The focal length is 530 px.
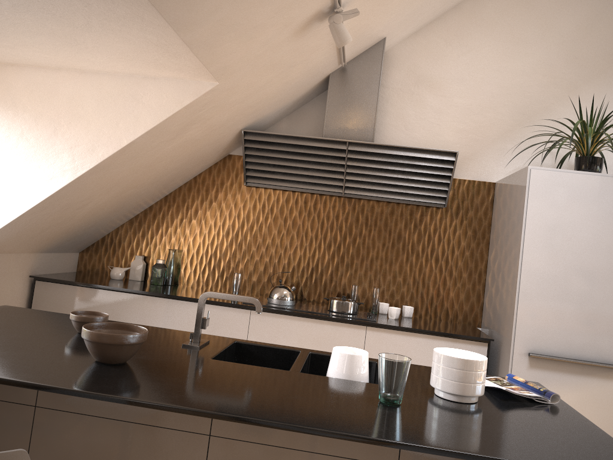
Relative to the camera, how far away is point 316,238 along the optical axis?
407cm

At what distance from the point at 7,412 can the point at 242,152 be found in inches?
106

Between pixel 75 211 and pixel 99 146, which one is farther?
pixel 75 211

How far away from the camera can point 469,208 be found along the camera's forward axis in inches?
156

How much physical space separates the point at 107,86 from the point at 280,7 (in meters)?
1.12

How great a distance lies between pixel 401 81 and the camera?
4.10 metres

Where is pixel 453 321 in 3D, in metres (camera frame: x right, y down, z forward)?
(1.08, 0.84, 3.91)

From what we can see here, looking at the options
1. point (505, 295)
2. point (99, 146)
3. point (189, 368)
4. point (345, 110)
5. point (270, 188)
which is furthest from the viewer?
point (270, 188)

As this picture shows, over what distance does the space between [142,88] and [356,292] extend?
203 centimetres

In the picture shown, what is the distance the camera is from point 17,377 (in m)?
1.46

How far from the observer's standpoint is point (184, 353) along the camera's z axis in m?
1.98

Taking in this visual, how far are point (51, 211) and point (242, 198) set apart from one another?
142 centimetres

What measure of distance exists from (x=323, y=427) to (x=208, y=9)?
1.70 m

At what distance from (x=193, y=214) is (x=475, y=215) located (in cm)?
216

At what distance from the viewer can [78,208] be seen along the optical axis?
3395 mm

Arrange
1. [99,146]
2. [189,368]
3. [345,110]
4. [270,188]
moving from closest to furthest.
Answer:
[189,368], [99,146], [345,110], [270,188]

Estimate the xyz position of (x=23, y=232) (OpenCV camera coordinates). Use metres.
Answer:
(-1.72, 0.15, 3.22)

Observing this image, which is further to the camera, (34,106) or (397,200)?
(397,200)

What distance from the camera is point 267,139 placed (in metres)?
3.83

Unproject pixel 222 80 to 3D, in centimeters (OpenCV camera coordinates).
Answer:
(-46, -70, 292)

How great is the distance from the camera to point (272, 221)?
4111 millimetres

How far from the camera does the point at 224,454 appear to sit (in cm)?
169
